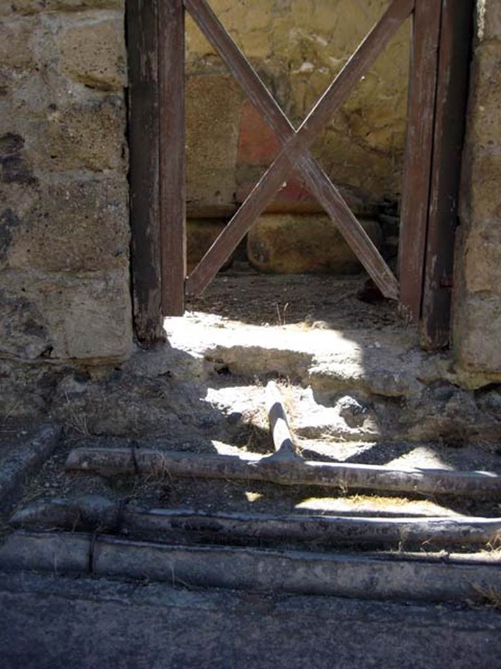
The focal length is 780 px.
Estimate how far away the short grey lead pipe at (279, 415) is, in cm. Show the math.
Endpoints: (268, 382), (292, 459)
True span ≈ 26.5 cm
Apparent span = √((292 − 268)² + (459 − 382)²) = 81 px
Depth = focal length × true span ÷ apparent span = 780 × 26.5 ÷ 81 = 255.2 cm
